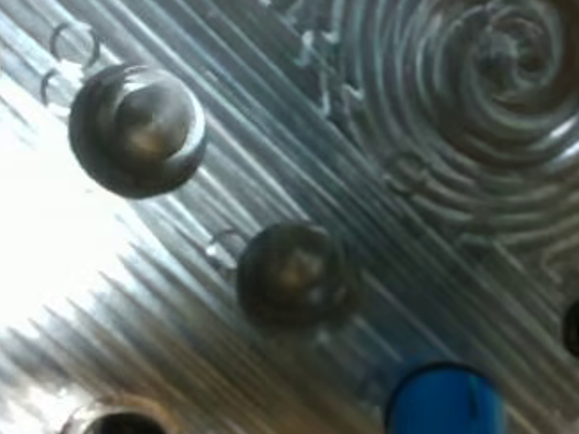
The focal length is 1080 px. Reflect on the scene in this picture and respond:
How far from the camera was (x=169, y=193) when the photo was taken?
15.5cm

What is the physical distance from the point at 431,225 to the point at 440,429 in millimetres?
35

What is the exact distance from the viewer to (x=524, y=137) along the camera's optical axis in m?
0.16

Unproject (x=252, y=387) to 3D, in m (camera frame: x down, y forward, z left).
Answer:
(0.025, 0.160, 0.006)

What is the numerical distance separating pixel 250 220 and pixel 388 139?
0.02 metres

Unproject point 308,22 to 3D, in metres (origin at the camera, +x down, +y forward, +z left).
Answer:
(-0.027, 0.152, -0.003)

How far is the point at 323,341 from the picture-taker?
159 mm

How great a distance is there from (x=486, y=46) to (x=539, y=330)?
4.3 cm

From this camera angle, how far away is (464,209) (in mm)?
157

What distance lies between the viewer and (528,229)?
0.16 metres

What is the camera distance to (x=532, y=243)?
0.518 feet

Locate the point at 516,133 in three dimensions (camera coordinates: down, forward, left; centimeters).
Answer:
(-1.2, 15.6, -3.3)

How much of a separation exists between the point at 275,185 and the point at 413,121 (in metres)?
0.02

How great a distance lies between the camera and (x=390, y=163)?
0.15 meters

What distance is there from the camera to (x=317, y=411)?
161 millimetres

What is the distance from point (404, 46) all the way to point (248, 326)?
46 millimetres

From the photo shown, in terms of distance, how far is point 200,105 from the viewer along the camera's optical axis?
15.3 cm

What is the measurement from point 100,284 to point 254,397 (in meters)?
0.03
